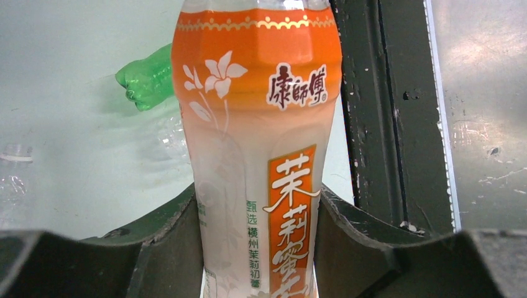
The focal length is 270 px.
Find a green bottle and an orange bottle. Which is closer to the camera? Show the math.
Green bottle: pixel (143, 77), depth ≈ 31.8 cm
Orange bottle: pixel (256, 55), depth ≈ 7.2 cm
Depths: 7.2 < 31.8
Closer to the camera: orange bottle
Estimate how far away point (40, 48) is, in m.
0.38
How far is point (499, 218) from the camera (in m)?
0.35
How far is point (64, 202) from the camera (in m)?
0.38
